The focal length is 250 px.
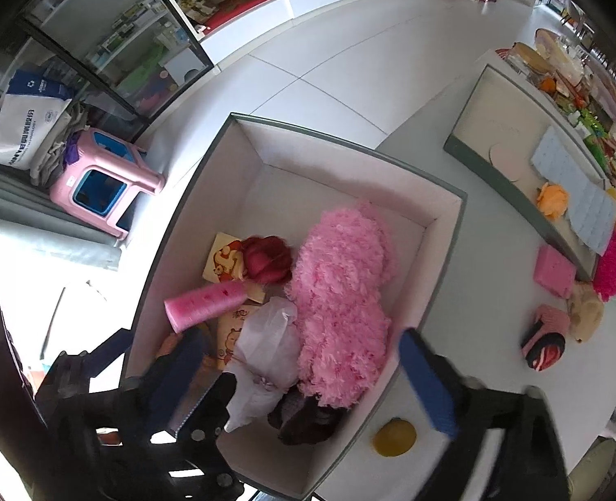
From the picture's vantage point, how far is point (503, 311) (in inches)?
8.18

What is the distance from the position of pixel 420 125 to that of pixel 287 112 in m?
0.77

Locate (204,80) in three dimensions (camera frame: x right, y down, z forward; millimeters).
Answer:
(-505, -861, 967)

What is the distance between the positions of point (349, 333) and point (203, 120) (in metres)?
1.11

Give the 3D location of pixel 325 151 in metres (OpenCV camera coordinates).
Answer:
(0.014, -0.076, 0.182)

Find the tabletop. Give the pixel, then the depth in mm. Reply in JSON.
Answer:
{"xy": [482, 293], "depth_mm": 215}

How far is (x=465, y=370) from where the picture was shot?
20.6 cm

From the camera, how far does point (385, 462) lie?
0.20 metres

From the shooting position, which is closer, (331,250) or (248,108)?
(331,250)

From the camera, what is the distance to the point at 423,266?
183 millimetres

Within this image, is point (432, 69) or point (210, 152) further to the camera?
point (432, 69)

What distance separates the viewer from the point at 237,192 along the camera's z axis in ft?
0.79

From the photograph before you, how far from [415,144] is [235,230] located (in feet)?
0.72

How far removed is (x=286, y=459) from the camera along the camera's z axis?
17.3 centimetres

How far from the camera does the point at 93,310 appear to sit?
0.88 metres

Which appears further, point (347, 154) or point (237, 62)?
point (237, 62)

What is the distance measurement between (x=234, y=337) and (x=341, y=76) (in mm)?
1069

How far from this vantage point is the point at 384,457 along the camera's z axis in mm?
200
